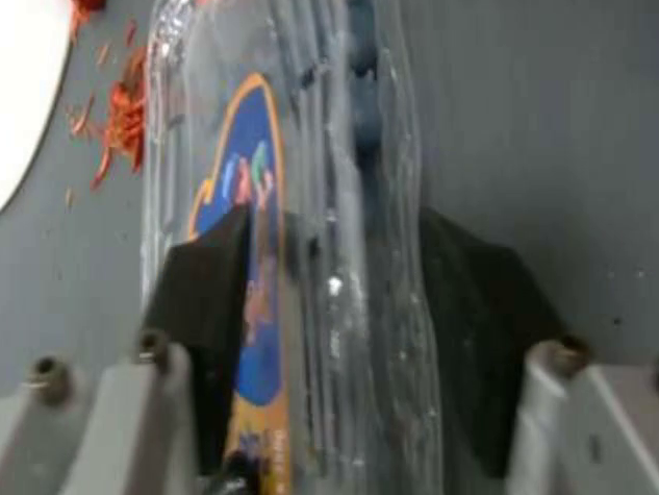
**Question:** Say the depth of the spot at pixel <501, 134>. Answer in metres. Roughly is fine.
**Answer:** approx. 0.14 metres

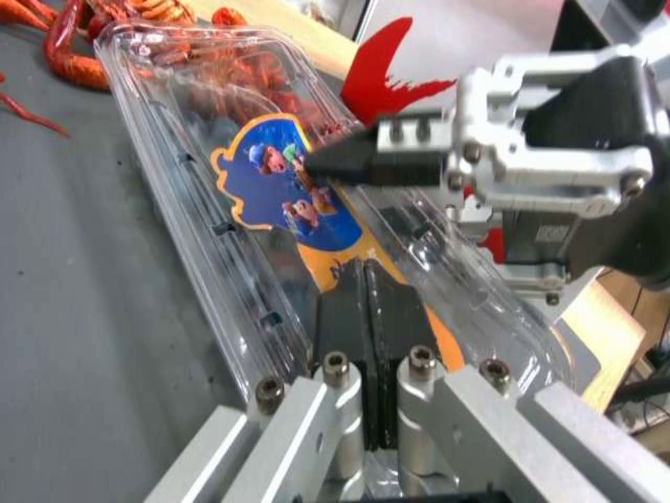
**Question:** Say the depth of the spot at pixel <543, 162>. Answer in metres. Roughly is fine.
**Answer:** approx. 0.11 metres

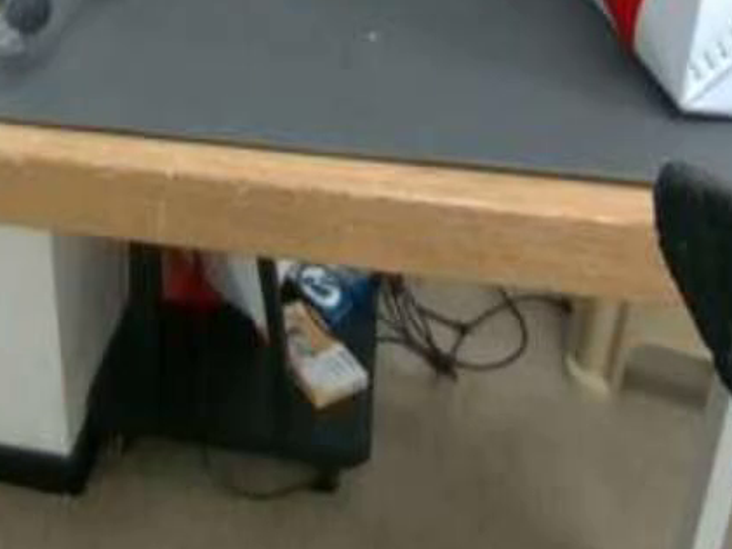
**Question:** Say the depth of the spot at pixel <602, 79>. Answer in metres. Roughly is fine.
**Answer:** approx. 0.35 metres

